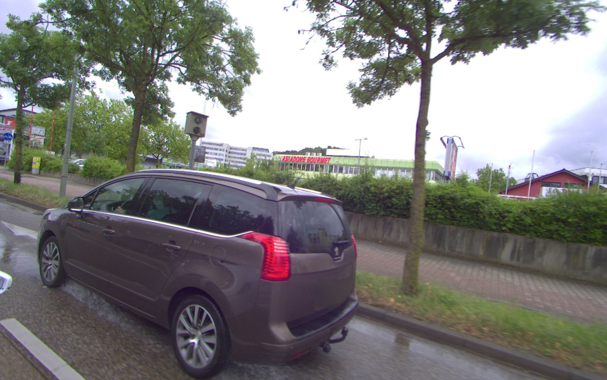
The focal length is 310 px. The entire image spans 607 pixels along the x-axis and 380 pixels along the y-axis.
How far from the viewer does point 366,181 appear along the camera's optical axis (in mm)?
11724

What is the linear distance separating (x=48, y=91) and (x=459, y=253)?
1802 cm

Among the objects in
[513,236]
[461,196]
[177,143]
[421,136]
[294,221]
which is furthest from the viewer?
[177,143]

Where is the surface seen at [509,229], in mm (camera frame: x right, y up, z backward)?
(6118, -892, -9347)

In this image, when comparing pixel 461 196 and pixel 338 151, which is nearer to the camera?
pixel 461 196

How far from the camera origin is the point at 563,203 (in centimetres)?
868

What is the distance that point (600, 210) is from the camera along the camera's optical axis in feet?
26.5

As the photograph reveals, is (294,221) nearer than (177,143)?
Yes

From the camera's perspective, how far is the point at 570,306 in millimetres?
5819

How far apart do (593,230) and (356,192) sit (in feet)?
21.7

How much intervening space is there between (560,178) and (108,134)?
63.5m

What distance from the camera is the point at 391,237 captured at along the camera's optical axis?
35.9ft

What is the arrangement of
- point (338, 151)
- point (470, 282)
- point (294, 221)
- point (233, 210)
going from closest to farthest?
point (294, 221) → point (233, 210) → point (470, 282) → point (338, 151)

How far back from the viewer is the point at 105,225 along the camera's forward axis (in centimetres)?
324

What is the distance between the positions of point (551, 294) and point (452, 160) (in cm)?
1954

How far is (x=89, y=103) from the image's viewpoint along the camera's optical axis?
42.2 metres

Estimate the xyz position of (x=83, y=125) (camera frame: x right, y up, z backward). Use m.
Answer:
(-29.48, 9.36, -41.65)

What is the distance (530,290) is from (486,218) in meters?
3.13

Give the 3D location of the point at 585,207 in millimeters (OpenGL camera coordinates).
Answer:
(7338, -230, -8143)

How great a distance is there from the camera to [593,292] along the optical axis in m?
7.05

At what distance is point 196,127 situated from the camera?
7.98m

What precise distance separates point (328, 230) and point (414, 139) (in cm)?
341

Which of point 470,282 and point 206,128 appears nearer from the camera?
point 470,282
